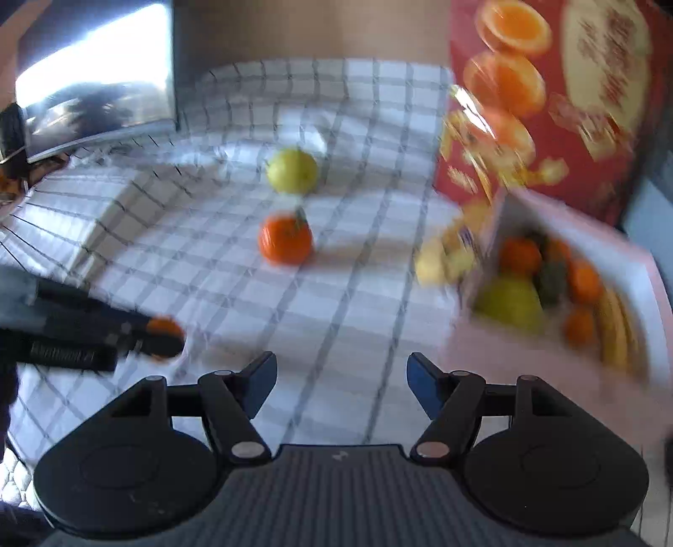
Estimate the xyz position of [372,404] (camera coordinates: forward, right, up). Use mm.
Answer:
(199, 21, -80)

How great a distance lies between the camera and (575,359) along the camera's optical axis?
140mm

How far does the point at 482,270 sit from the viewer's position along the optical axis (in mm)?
191

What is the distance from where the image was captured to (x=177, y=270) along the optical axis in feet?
0.966

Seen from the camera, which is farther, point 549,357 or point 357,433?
point 357,433

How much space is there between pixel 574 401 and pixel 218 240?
13.99 inches

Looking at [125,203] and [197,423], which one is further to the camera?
[125,203]

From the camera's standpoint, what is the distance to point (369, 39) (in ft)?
1.104

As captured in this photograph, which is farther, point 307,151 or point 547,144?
point 307,151

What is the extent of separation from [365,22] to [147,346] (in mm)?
453

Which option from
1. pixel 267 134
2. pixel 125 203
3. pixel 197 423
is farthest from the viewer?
pixel 267 134

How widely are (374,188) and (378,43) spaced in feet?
0.701

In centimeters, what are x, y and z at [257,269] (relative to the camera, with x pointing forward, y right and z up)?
(29.3, -8.0, 1.4)

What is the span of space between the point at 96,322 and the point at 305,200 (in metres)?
0.295

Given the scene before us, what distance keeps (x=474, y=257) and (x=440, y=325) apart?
70 millimetres

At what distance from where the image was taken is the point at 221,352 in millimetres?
228

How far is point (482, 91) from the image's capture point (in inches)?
10.45

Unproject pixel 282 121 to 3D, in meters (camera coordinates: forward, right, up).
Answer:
(0.403, -0.083, 0.232)

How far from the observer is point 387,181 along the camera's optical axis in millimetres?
400

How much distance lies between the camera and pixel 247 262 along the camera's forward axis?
300 millimetres

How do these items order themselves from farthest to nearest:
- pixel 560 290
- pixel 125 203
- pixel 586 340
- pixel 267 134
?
pixel 267 134 > pixel 125 203 > pixel 560 290 > pixel 586 340

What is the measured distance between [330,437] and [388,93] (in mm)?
424

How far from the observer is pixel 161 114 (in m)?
0.356
